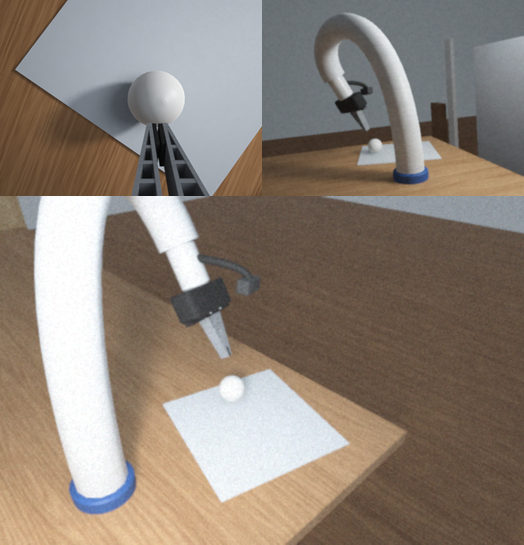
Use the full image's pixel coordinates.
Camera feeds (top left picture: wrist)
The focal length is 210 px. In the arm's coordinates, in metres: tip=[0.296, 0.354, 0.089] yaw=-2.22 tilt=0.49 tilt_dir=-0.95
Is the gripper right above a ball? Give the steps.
Ball: at (156, 98)
Where the gripper would land: (140, 119)
Error right in the image: about 0.010 m
Error up in the image: about 0.019 m
Image right, in the arm's axes = (cos(yaw), sin(yaw)) = (cos(-2.22), sin(-2.22)) = (-0.605, -0.797)
Image up, in the arm's axes = (-sin(yaw), cos(yaw)) = (0.797, -0.605)
Move = error right * image right + error up * image up = 0.010 * (-0.605, -0.797) + 0.019 * (0.797, -0.605) = (0.009, -0.019) m
Goal = tip + move = (0.296, 0.354) + (0.009, -0.019) = (0.305, 0.335) m
Distance to move = sqrt(0.009^2 + (-0.019)^2) = 0.021 m
Lined up (within 0.02 m)? 0.021 >= 0.02, so no
